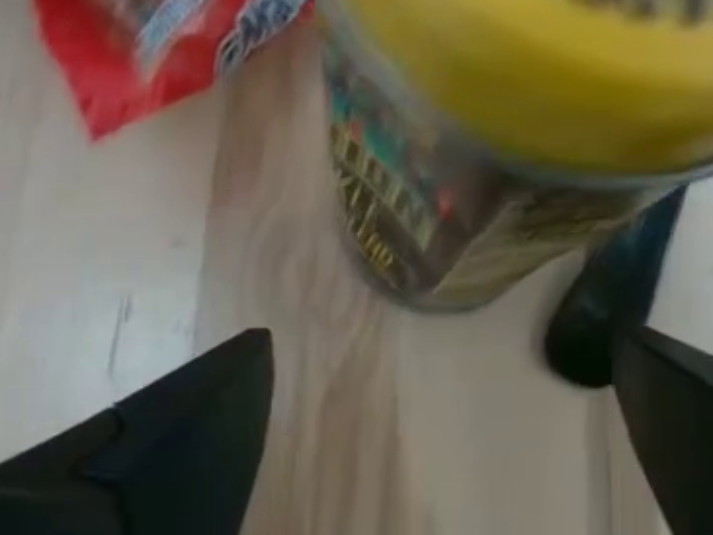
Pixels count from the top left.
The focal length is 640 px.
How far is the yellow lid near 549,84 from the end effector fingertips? ~0.072 metres
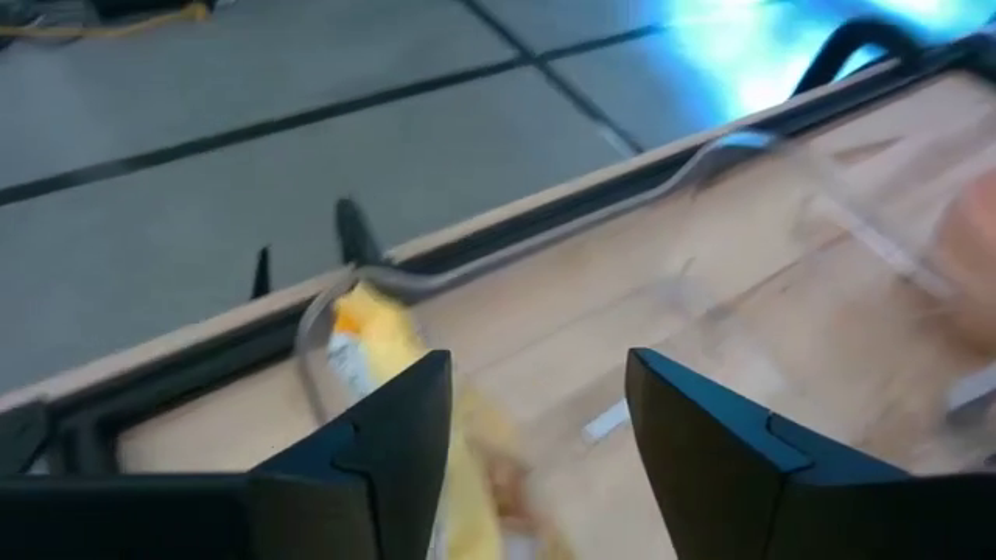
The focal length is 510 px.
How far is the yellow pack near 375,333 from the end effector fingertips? ~0.078 metres
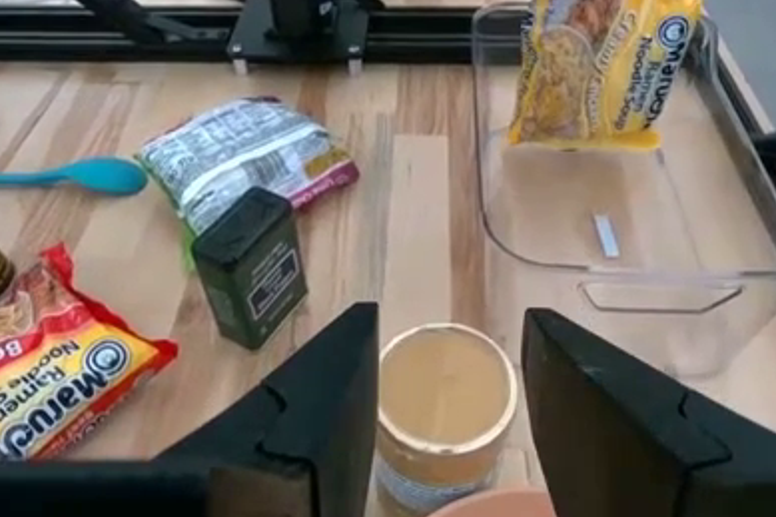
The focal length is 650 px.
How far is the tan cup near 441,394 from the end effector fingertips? ~0.153 metres
